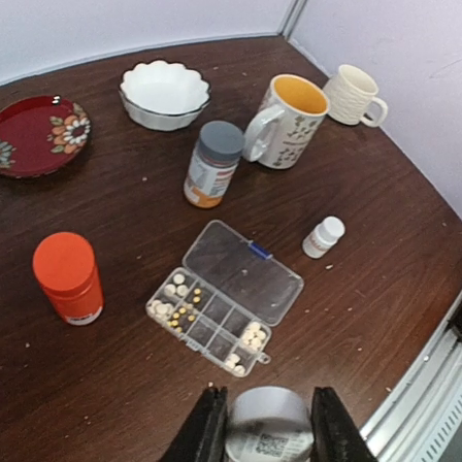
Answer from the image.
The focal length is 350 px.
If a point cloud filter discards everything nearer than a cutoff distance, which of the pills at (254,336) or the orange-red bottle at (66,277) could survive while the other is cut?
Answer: the pills
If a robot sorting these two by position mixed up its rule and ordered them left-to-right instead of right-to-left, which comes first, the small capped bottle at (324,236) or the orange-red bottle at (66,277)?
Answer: the orange-red bottle
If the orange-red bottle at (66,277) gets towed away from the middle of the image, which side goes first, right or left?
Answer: left
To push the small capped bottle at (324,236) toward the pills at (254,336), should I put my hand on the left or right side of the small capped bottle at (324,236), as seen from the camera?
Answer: right
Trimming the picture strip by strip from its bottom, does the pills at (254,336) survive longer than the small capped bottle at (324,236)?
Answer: no
